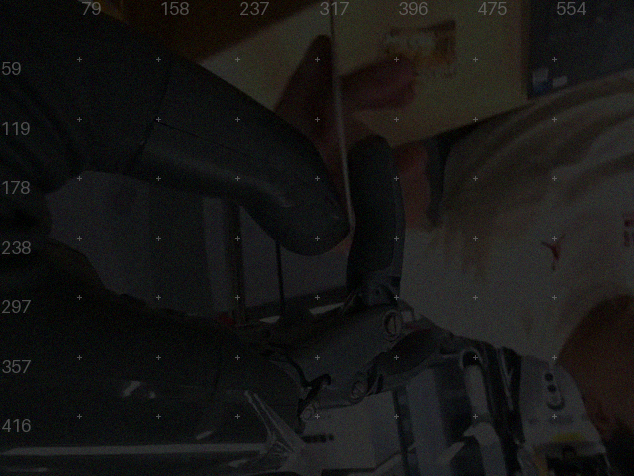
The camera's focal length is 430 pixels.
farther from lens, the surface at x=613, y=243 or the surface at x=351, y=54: the surface at x=613, y=243
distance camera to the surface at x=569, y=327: 0.584 m
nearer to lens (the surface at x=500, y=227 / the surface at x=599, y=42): the surface at x=599, y=42
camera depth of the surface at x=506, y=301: 0.607 m
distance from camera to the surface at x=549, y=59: 0.416 m
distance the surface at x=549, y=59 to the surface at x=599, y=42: 0.049 m
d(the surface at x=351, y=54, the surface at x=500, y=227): 0.362 m
